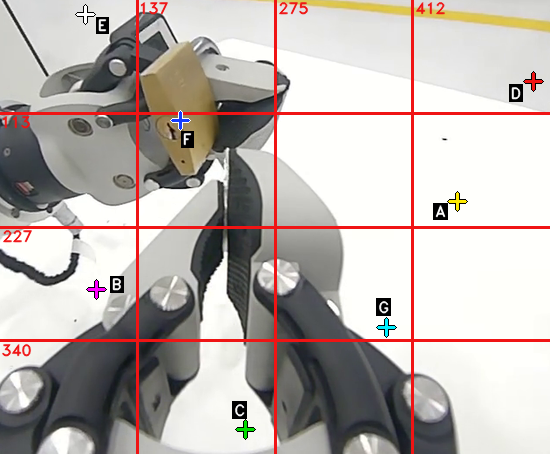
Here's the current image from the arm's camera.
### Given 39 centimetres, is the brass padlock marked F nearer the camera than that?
yes

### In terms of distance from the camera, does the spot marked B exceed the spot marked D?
no

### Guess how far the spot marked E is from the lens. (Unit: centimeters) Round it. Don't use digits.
three hundred twenty-eight centimetres

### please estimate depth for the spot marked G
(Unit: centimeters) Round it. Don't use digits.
thirty-one centimetres

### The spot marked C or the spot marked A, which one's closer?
the spot marked C

